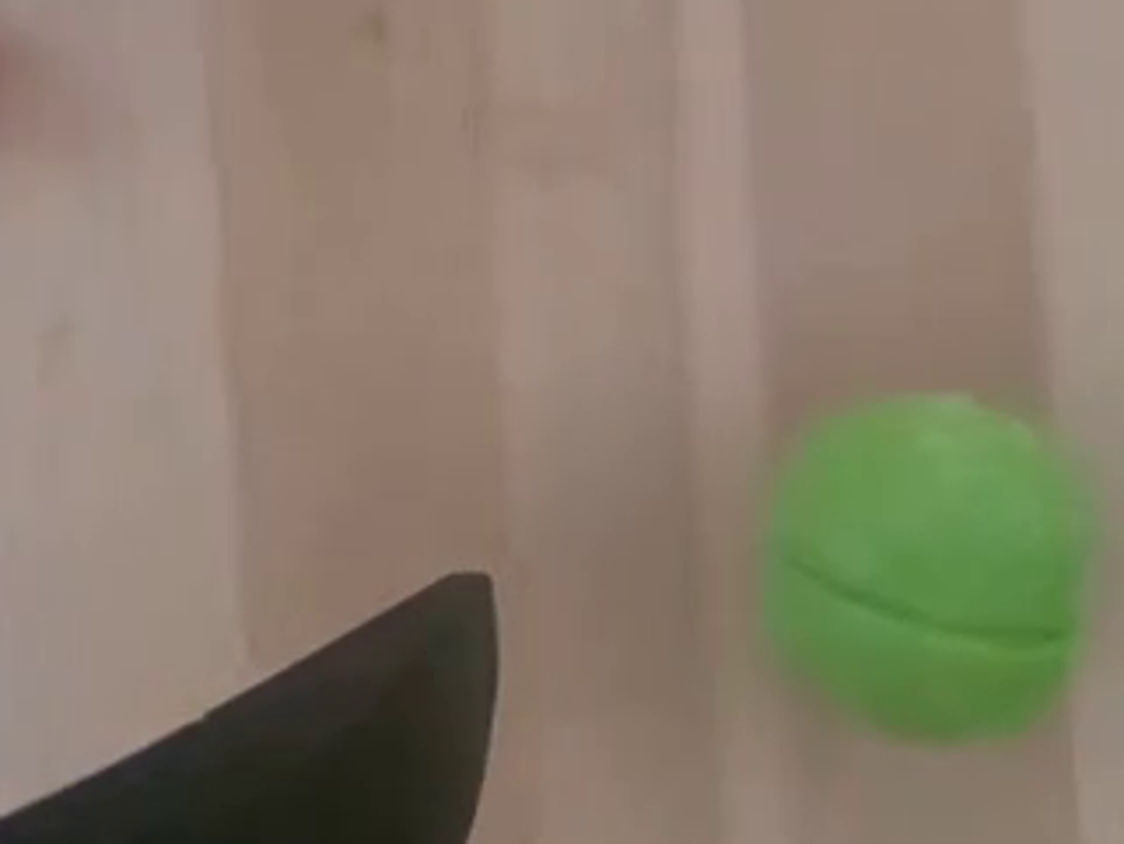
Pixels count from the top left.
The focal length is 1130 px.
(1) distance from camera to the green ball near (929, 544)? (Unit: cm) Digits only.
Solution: 15.3
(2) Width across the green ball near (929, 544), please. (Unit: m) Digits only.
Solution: 0.047
